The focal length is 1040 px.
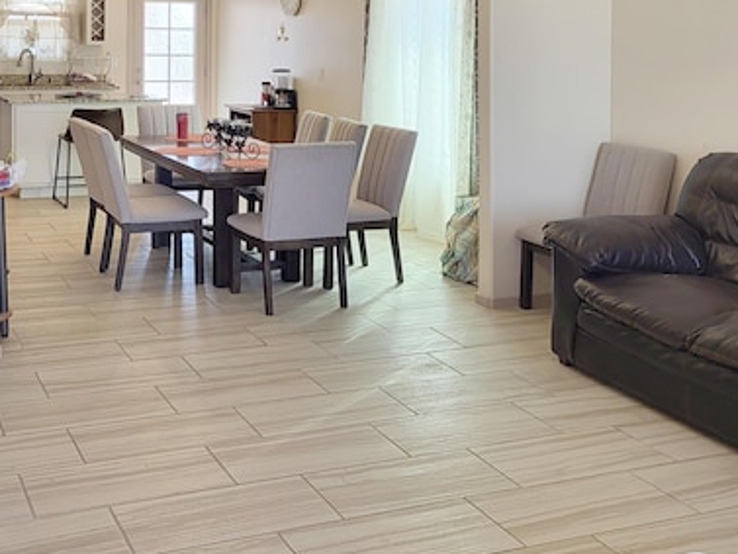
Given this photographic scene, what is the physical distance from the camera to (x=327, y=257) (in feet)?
21.5

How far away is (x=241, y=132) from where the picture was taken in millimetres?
6716

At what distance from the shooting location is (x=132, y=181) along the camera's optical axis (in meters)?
9.97

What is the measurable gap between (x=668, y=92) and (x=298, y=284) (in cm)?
250

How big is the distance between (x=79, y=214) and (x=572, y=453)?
6.00 meters

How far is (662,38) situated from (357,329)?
2302mm

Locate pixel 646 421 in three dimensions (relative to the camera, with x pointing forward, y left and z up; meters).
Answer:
(4.42, -1.14, -0.60)

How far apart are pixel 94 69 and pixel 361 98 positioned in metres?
3.63

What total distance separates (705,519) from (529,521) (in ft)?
1.89

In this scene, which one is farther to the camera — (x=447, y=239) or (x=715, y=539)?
(x=447, y=239)

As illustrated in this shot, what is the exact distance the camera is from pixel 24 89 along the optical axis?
10.5m

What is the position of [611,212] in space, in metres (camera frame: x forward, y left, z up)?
(6.05, -1.37, 0.37)

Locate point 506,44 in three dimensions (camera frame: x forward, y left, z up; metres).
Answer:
(5.88, -0.76, 1.30)

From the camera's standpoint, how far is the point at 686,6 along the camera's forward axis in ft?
18.4

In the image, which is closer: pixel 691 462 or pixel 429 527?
pixel 429 527

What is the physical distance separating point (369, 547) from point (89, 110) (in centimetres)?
724

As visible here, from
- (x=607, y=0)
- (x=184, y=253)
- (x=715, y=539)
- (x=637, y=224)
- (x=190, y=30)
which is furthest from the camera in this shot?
(x=190, y=30)

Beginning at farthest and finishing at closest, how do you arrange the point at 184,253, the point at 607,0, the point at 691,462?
the point at 184,253
the point at 607,0
the point at 691,462

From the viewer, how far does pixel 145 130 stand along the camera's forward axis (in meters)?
8.27

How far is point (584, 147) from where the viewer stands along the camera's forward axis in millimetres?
6227

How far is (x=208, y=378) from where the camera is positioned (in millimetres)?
4733

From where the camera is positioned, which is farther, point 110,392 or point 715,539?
point 110,392

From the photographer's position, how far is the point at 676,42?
5717 millimetres
